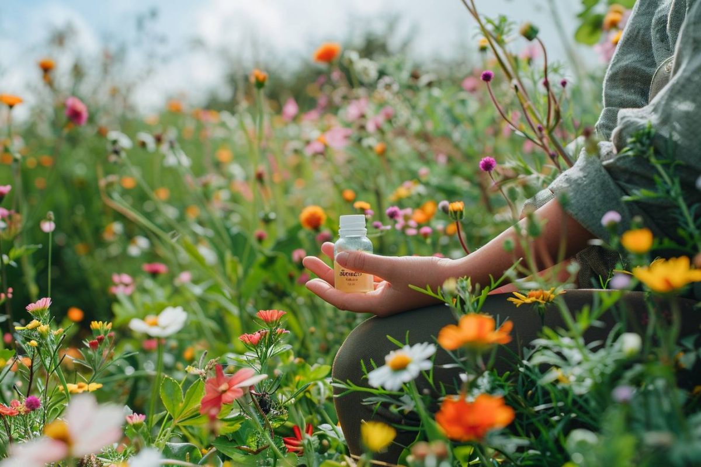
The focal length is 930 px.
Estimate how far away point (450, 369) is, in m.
0.946
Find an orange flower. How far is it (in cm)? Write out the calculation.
Position in the image: (473, 417)
Edge pixels: (436, 421), (513, 411)
Apparent size = √((513 - 436)² + (421 - 411)²) = 78 px
Physical size ≈ 5.9 cm
Distance = focal length · physical size / apparent size = 930 · 5.9 / 78 = 70.3 cm
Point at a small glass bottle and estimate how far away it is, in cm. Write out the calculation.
Position in the image: (351, 243)
Edge pixels: (351, 214), (351, 291)
Apparent size = 291 - 214 = 77 px
Physical size ≈ 8.7 cm
Distance = focal length · physical size / apparent size = 930 · 8.7 / 77 = 105.1 cm
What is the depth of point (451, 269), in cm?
97.1
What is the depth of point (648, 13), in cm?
104.7
